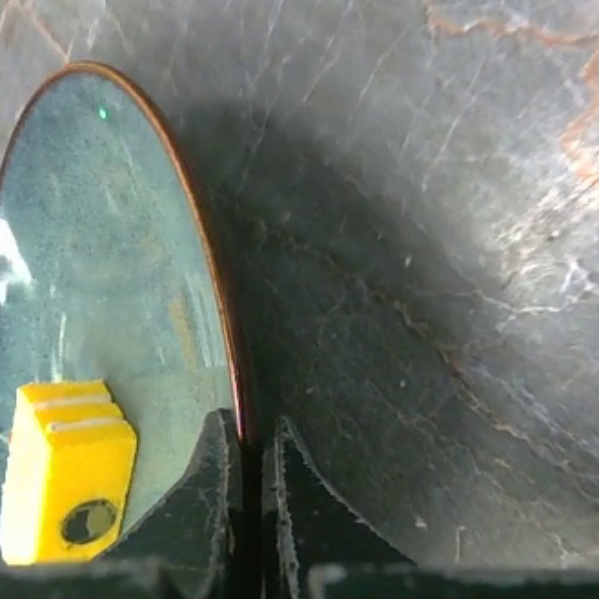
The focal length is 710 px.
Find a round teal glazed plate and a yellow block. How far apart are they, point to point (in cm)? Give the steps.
Round teal glazed plate: pixel (104, 288), depth ≈ 21.6 cm
Yellow block: pixel (71, 445), depth ≈ 19.8 cm
Offset in the image plane ≈ 4.5 cm
Depth offset = 21.6 − 19.8 = 1.8 cm
Straight-line distance = √(offset in the image plane² + depth offset²) = √(4.5² + 1.8²) = 4.8 cm
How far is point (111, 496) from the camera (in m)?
0.211
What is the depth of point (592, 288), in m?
0.139
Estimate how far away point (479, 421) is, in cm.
15.8
